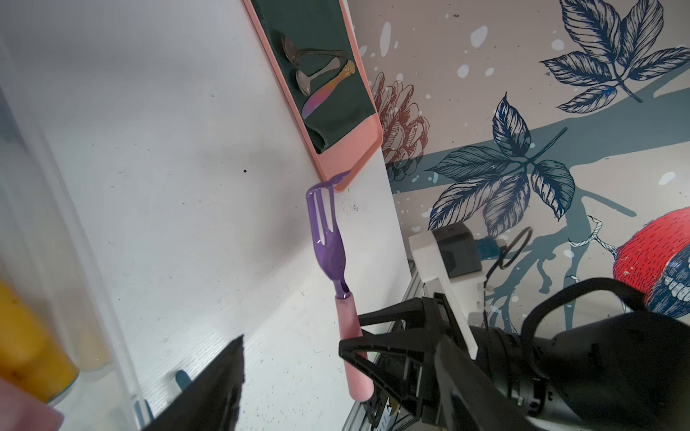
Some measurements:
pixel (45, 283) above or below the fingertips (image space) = above
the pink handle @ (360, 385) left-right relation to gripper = right
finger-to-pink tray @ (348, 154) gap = 41.0 centimeters
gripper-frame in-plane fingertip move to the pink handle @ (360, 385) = 1.7 centimeters right; 12.8 centimeters down
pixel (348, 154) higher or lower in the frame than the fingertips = higher
